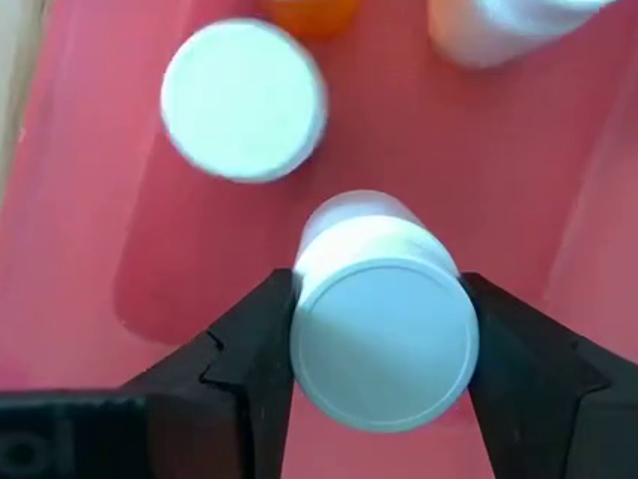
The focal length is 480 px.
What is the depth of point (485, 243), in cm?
20.0
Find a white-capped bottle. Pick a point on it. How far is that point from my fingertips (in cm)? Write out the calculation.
Where the fingertips would meet: pixel (385, 299), depth ≈ 11.0 cm
White-capped bottle: pixel (382, 321), depth ≈ 9.0 cm
Forward = object depth - fingertip depth = 9.0 - 11.0 = -2.0 cm
Right of the fingertips ≈ -0.2 cm
Down from the fingertips ≈ 0.1 cm
Total distance = √(forward² + right² + down²) = √((-2.0)² + (-0.2)² + 0.1²) = 2.0 cm
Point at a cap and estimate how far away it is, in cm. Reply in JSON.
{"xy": [382, 391], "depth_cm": 9.2}
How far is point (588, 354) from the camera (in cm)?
6.9
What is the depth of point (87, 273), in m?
0.190
